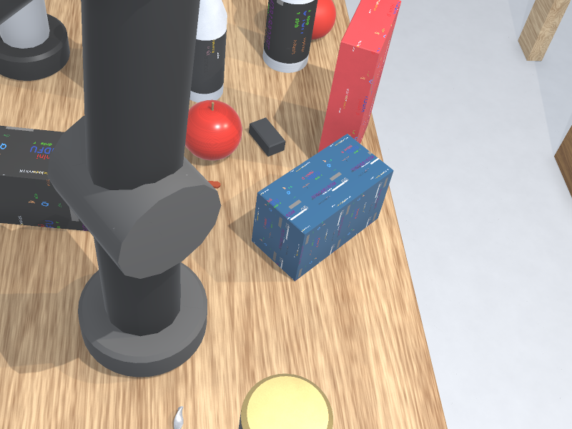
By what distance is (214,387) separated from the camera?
66.6 centimetres

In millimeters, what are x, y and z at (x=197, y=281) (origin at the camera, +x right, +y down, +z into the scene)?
(-81, 62, 691)

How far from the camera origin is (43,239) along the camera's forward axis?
0.74m

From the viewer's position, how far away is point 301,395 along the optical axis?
0.54 meters

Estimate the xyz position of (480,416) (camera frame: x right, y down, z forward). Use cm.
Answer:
(43.6, 45.2, 167.5)

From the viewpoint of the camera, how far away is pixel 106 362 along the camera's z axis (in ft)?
2.14

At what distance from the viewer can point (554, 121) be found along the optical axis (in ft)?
7.58

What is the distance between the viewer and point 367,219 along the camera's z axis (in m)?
0.78

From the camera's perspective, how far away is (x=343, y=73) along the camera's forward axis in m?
0.73

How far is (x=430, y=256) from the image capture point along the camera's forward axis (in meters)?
1.94

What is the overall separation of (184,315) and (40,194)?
185 mm

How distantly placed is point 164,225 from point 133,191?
0.03 meters

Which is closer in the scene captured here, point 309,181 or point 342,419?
point 342,419

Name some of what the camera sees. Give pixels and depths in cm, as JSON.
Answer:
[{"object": "block", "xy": [267, 136], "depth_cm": 83.9}]

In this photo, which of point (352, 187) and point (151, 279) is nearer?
point (151, 279)

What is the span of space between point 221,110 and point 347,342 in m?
0.28

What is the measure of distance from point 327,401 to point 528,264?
1.54m

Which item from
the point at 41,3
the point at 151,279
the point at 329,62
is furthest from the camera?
the point at 329,62
